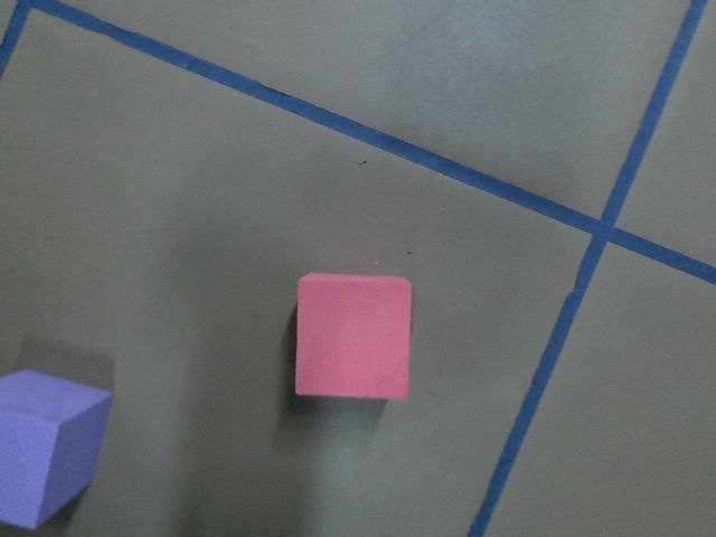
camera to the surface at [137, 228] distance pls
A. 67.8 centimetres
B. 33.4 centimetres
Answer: B.
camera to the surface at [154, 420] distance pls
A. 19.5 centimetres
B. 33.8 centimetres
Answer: B.
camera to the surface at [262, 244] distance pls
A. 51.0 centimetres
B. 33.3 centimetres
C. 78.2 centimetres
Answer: B.
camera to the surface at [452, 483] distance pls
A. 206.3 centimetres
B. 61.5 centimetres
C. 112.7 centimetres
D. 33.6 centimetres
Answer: D.
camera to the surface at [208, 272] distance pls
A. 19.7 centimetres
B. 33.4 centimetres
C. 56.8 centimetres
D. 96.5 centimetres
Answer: B.
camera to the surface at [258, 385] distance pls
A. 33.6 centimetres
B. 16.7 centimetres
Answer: A.
